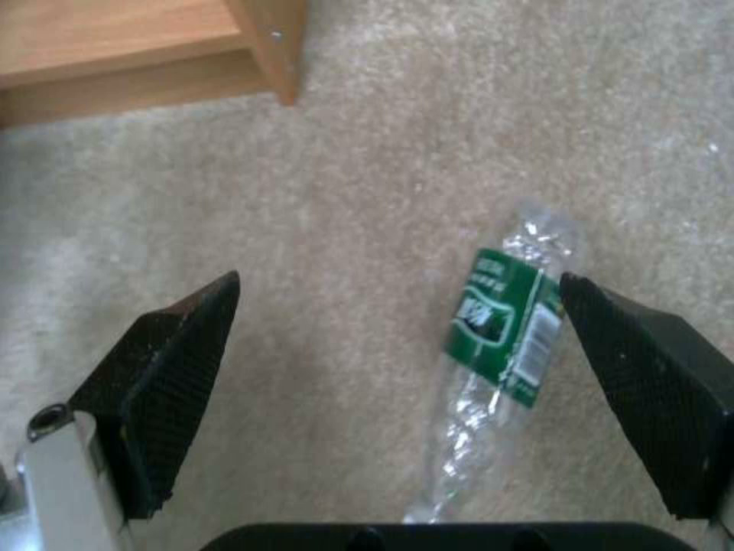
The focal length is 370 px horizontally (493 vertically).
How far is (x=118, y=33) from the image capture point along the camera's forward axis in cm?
31.7

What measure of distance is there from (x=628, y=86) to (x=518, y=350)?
0.18 meters

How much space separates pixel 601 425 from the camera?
238 millimetres

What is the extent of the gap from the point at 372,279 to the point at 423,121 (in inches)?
4.17

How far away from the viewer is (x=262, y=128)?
33.8 centimetres

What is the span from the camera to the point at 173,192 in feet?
1.13

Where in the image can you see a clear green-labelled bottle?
[501, 317]

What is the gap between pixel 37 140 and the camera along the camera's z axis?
40.1cm

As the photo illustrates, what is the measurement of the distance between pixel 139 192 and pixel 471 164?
304mm

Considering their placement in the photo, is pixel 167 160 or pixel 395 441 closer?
pixel 395 441

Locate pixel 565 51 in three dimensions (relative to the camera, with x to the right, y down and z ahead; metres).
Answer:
(0.153, -0.128, 0.284)

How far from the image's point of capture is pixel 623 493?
22.9cm

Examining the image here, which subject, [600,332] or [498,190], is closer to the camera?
[600,332]

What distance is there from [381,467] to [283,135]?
224 millimetres

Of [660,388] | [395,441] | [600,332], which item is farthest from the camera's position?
[395,441]

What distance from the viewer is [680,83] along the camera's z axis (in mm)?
258

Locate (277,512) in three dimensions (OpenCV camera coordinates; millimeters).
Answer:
(-65, 130, 268)

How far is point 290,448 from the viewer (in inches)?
10.77
